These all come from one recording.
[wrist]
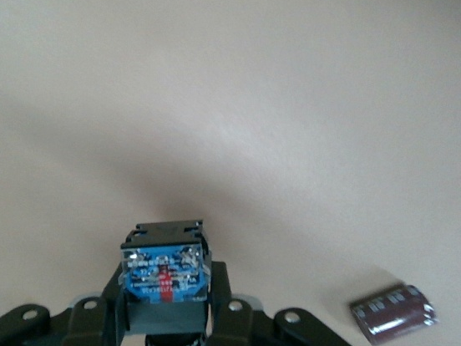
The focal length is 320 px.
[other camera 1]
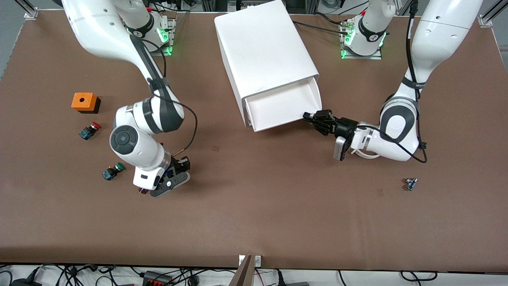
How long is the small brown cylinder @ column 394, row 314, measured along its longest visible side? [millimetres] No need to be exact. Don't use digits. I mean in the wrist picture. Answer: Fifty-five millimetres.
